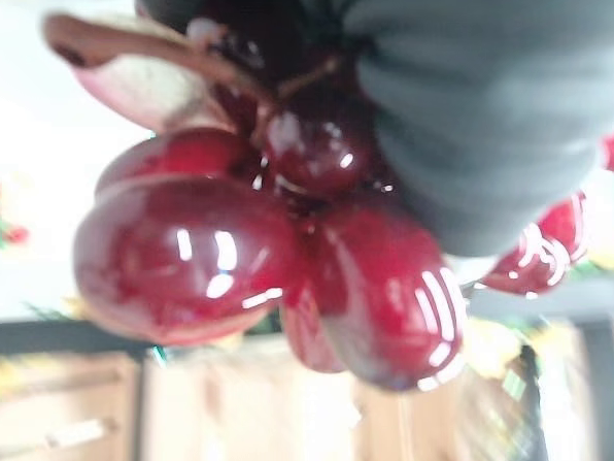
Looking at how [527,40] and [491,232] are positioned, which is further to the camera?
[491,232]

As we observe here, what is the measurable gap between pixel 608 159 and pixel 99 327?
30.0 cm

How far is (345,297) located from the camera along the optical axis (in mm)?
60

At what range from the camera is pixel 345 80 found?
0.205ft

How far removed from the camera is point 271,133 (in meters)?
0.065

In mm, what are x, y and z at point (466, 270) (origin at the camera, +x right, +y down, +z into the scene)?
(35, 9, 69)

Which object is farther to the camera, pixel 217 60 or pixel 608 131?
pixel 217 60

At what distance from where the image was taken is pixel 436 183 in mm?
56

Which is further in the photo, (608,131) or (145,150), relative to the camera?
(145,150)

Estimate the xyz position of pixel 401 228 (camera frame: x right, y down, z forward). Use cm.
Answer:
(1.8, 0.0, 6.0)

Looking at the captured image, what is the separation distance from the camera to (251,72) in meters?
0.066

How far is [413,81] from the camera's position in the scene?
4.9 cm

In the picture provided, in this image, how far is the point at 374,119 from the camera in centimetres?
6.1

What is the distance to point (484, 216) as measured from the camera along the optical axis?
0.056 m

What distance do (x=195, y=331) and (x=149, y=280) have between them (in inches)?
0.47

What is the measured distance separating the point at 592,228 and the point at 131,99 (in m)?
0.137

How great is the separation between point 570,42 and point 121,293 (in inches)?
2.75
